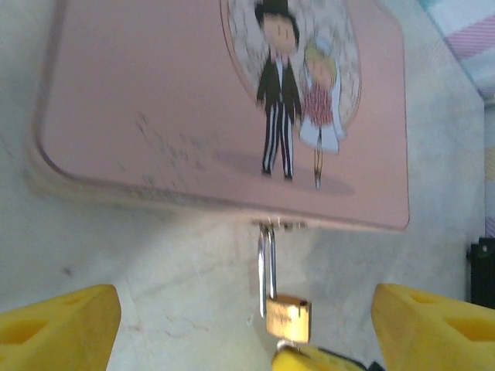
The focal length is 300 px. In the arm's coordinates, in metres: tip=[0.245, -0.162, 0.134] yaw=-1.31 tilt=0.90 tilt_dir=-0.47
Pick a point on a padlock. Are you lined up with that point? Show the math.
Padlock: at (286, 313)
Going straight down, the gripper lands at: (119, 271)
Offset right in the image ≈ 0.093 m
Offset up in the image ≈ -0.030 m
Image right, in the arm's axes = (cos(yaw), sin(yaw)) = (cos(-1.31), sin(-1.31)) = (0.258, -0.966)
Image up, in the arm's axes = (-sin(yaw), cos(yaw)) = (0.966, 0.258)
Move = offset right · image right + offset up · image up = 0.093 · (0.258, -0.966) + (-0.030) · (0.966, 0.258) = (-0.005, -0.098) m
Target = tip + move = (0.245, -0.162) + (-0.005, -0.098) = (0.240, -0.260) m
Distance to move = √((-0.005)² + (-0.098)²) = 0.098 m
Lined up (within 0.02 m)? 0.098 ≥ 0.02, so no
